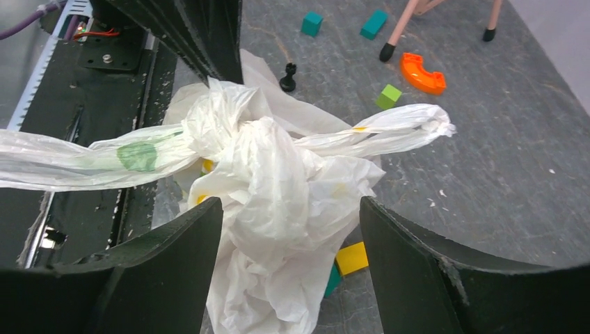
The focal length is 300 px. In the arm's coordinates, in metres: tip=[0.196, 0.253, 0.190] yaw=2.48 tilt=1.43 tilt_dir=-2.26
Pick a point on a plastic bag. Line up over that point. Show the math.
Plastic bag: at (289, 173)
Spot straight below the gripper: (290, 205)
Error right in the picture: about -0.002 m
Error up in the picture: about 0.017 m
Picture right, in the arm's axes = (cos(yaw), sin(yaw)) = (cos(2.48), sin(2.48)) = (-0.789, 0.614)
Picture up, in the arm's axes = (-sin(yaw), cos(yaw)) = (-0.614, -0.789)
Move = error right * picture right + error up * picture up = -0.002 * (-0.789, 0.614) + 0.017 * (-0.614, -0.789) = (-0.009, -0.015) m
Target = tip + move = (0.196, 0.253) + (-0.009, -0.015) = (0.187, 0.238) m
Length of the move = sqrt((-0.009)^2 + (-0.015)^2) = 0.017 m
Already lined up (within 0.02 m)? 0.017 < 0.02, so yes
